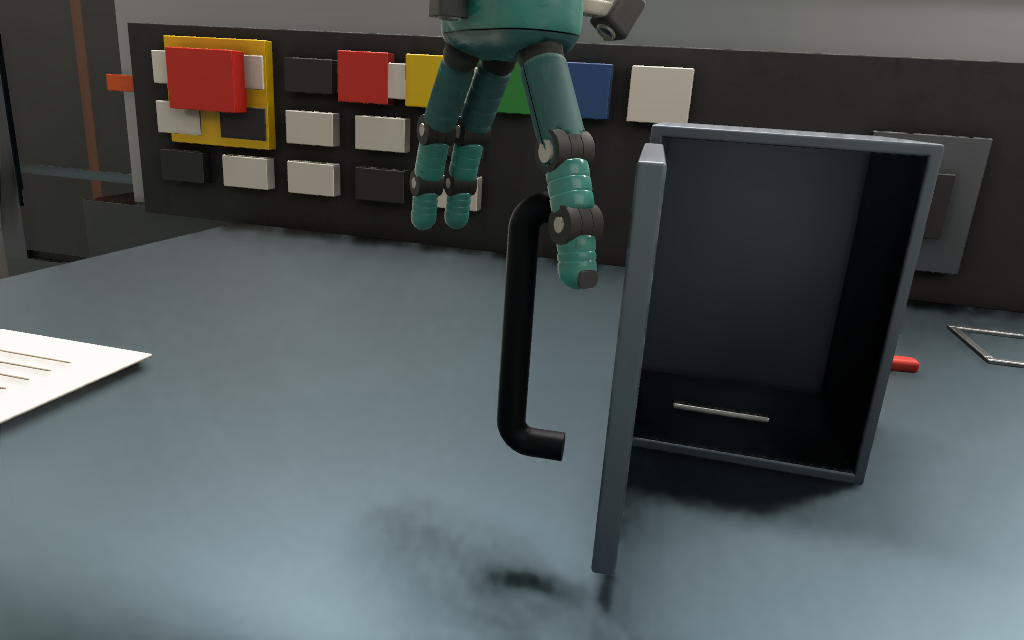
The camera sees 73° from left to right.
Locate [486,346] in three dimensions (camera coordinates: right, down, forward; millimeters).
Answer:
(-27, 28, 737)

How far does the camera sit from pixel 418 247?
1193 mm

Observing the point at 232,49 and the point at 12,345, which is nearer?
the point at 12,345

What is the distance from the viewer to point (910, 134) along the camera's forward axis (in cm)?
96.8

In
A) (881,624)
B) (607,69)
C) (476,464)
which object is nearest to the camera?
(881,624)

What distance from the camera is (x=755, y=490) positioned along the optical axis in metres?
0.49

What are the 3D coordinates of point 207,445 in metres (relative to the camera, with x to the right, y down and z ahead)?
(-0.219, 0.090, 0.501)

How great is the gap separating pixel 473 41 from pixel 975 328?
0.85 metres

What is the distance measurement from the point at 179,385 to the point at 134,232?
39.34 inches

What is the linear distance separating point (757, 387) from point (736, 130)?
0.28m

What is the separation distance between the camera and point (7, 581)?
35.6 centimetres

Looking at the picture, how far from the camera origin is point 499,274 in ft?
3.43

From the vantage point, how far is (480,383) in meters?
0.64

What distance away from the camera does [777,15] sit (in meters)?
1.06

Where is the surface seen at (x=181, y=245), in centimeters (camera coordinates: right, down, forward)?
(-52.0, -11.7, 109.7)

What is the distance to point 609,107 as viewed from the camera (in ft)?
3.54

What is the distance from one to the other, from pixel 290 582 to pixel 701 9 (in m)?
1.04

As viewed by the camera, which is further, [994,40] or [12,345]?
[994,40]

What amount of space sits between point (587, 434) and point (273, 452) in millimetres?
237

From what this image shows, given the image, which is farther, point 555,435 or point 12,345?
point 12,345

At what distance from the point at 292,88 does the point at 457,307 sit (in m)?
0.57

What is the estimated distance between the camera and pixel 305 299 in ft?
2.82

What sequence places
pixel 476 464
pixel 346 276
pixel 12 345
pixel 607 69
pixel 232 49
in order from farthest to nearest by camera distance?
pixel 232 49 → pixel 607 69 → pixel 346 276 → pixel 12 345 → pixel 476 464
